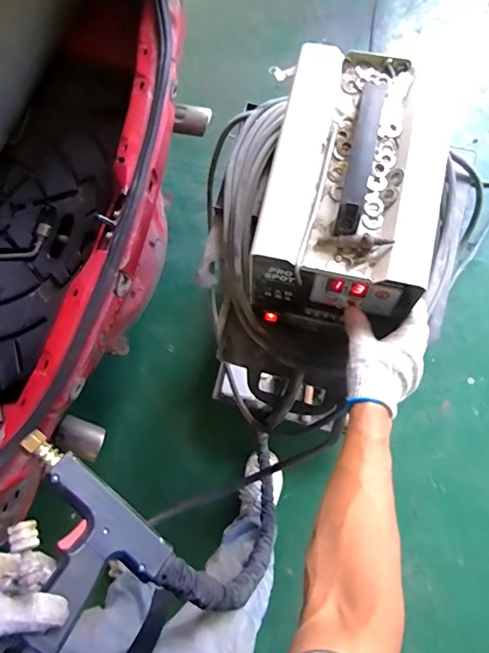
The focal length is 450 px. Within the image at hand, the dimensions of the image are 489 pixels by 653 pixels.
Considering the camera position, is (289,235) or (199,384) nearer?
(289,235)

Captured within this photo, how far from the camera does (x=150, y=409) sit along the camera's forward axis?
1.385 metres

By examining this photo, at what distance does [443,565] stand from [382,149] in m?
1.120

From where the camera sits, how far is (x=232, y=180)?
2.381 feet

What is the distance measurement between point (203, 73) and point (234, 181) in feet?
4.174

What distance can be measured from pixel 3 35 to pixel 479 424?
1.479 meters

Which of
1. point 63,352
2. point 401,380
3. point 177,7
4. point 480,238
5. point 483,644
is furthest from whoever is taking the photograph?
point 480,238

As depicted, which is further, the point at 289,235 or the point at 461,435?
the point at 461,435

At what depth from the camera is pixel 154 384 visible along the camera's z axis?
1.391m

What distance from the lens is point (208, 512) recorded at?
122.7 centimetres

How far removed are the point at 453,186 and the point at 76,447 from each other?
952 millimetres

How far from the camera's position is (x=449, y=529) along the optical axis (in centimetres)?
122.5

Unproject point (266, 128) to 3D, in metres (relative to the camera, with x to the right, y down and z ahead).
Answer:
(0.035, -0.322, 0.726)

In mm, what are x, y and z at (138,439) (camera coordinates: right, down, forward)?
(-326, 347, 1374)

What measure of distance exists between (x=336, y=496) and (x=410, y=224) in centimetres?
32.1

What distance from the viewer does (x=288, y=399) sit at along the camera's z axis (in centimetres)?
68.7

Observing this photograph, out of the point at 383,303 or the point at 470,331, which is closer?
the point at 383,303

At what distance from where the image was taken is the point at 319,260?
0.534 metres

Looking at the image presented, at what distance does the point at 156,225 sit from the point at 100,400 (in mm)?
618

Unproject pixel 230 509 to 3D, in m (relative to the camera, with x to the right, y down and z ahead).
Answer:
(-0.039, 0.505, 1.234)

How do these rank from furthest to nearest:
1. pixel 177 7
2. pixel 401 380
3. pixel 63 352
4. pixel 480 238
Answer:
pixel 480 238 > pixel 177 7 > pixel 63 352 > pixel 401 380

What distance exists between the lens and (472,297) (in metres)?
1.285

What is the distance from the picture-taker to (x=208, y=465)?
137.2 cm
